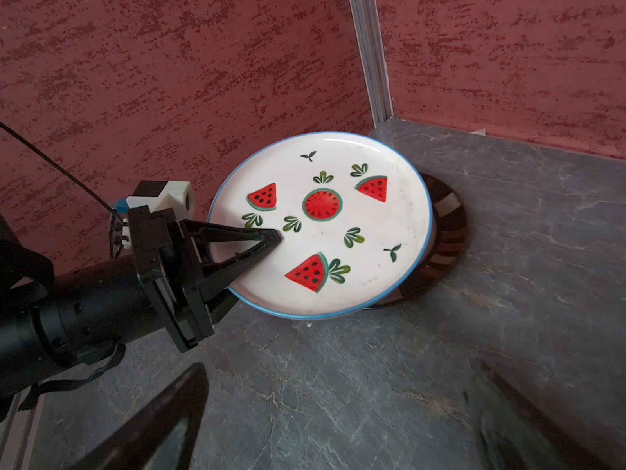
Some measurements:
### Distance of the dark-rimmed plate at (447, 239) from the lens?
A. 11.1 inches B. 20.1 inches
A

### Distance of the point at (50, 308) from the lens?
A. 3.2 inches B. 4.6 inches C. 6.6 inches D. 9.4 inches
C

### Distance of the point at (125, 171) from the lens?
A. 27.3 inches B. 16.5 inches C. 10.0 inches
B

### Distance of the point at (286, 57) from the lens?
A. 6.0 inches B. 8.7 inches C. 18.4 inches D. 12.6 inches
C

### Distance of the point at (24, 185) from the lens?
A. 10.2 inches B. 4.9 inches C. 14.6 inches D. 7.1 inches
C

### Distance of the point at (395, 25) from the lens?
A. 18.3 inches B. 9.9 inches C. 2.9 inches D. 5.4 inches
A

